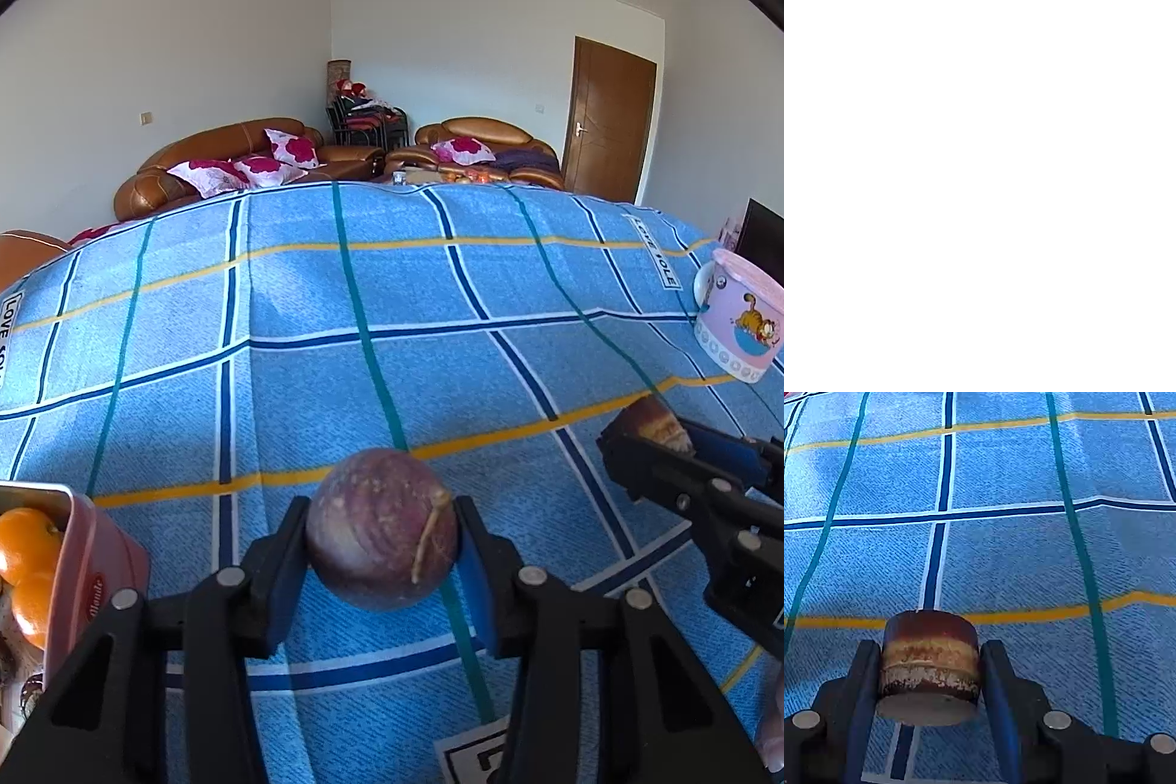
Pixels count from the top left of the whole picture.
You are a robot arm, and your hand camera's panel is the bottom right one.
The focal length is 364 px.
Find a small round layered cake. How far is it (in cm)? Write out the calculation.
Pixel: (929, 651)
Endpoints: (881, 664), (980, 672)
Size in pixels = sqrt((980 - 881)^2 + (672 - 664)^2) = 99 px
True size: about 3.0 cm
Depth = focal length * true size / size in pixels = 364 * 3.0 / 99 = 11.0 cm
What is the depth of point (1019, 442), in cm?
24.2
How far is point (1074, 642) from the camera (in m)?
0.141
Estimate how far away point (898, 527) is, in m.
0.224
